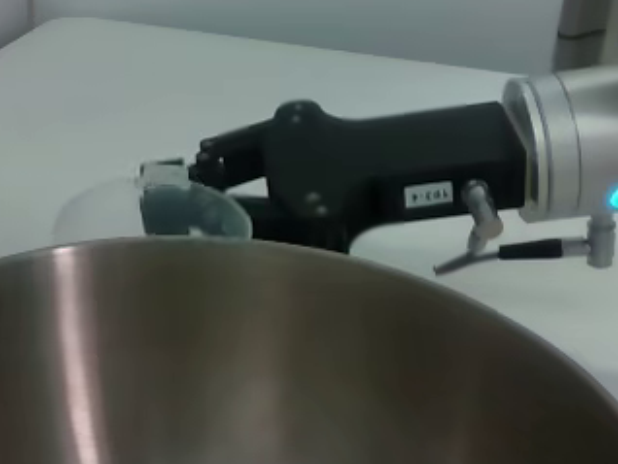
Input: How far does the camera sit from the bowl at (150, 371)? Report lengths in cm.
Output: Its depth is about 38.8 cm.
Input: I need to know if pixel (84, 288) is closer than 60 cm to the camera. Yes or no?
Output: Yes.
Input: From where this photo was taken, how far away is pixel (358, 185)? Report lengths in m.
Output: 0.448 m, roughly.
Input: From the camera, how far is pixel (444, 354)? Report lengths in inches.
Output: About 14.4 in from the camera.
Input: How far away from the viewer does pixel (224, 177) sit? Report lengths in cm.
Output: Its depth is about 47.9 cm.
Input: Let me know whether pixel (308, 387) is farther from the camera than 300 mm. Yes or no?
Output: Yes.
